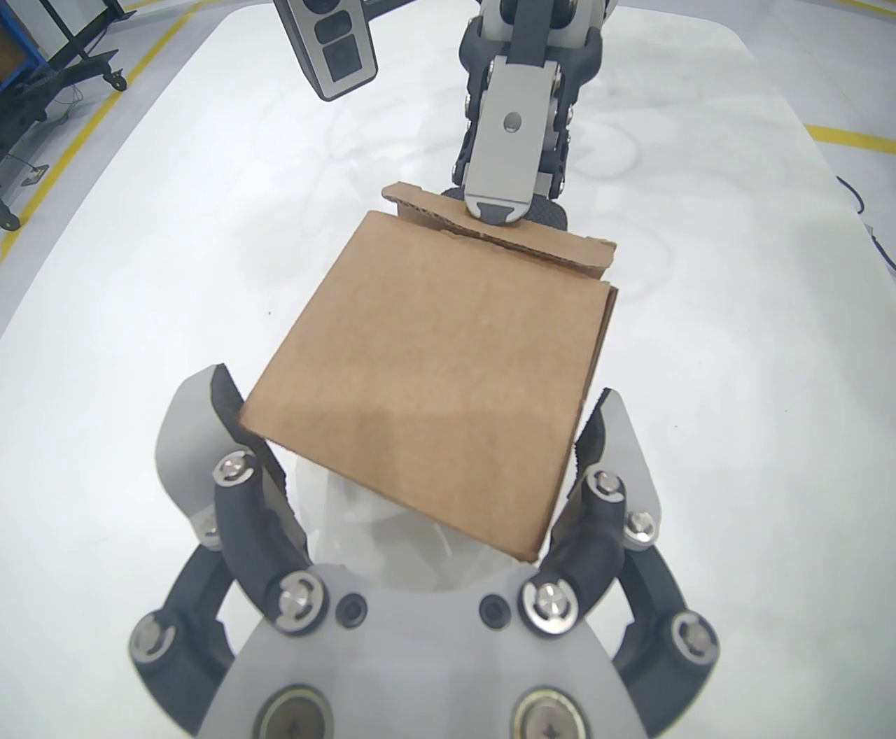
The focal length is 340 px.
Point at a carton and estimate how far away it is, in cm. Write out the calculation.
Location: (435, 378)
Endpoints: (320, 284), (582, 409)
Size in pixels = sqrt((582 - 320)**2 + (409 - 284)**2) = 290 px
Physical size ~ 8.8 cm
Distance from the camera = focal length * physical size / size in pixels = 340 * 8.8 / 290 = 10.3 cm
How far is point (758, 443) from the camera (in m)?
0.16
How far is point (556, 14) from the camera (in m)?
0.10
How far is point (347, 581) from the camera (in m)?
0.06
